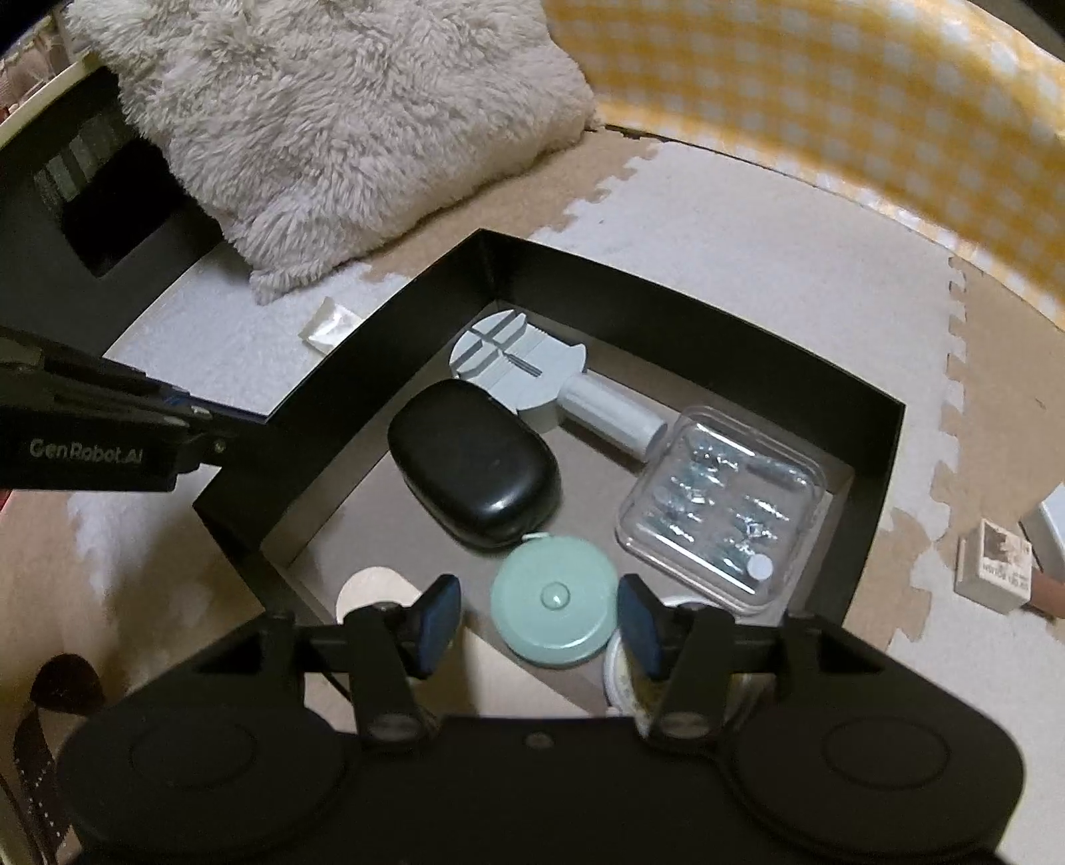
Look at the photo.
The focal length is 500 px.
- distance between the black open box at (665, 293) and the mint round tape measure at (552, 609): 12.5 cm
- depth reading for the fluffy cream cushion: 24.8 cm
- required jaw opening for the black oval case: 5.2 cm
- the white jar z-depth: 15.4 cm
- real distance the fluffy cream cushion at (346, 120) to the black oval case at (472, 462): 25.3 cm
